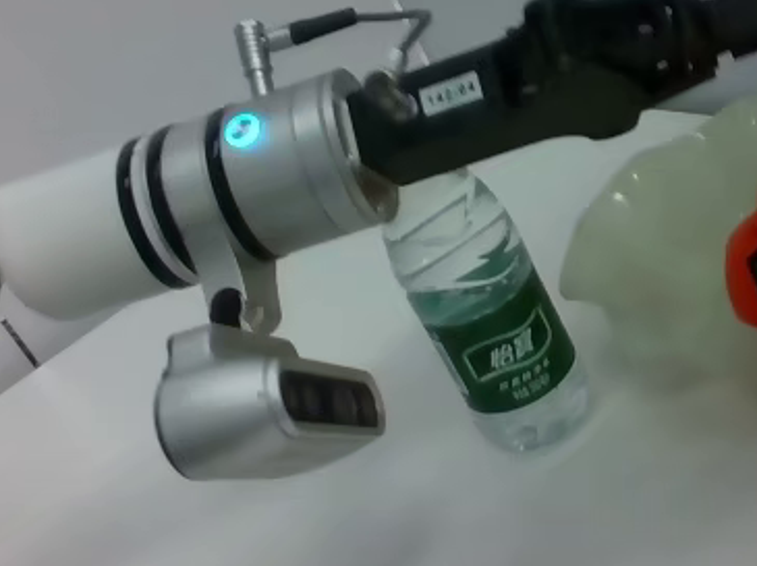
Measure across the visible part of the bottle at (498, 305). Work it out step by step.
Real size: about 5.7 cm
Endpoints: (431, 339), (543, 283)
Apparent size = sqrt((543 - 431)^2 + (339 - 283)^2) = 125 px
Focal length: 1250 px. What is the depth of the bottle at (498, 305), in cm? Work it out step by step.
Depth = focal length * real size / apparent size = 1250 * 5.7 / 125 = 57.0 cm
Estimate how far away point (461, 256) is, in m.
0.553
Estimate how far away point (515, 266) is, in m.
0.563
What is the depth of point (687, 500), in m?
0.525
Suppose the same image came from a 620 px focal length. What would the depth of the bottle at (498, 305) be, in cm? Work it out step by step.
Depth = focal length * real size / apparent size = 620 * 5.7 / 125 = 28.3 cm
